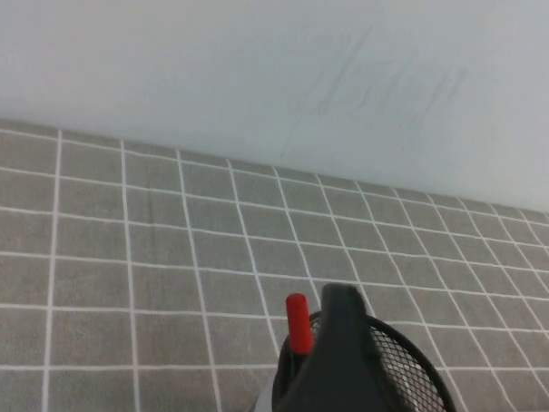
Along the camera's viewing axis, the surface at (63, 147) is 44.0 cm out.
The surface at (279, 338) appears at a camera distance of 37.9 cm.
From where the picture was taken, the surface at (373, 378) is about 7.3 cm away.
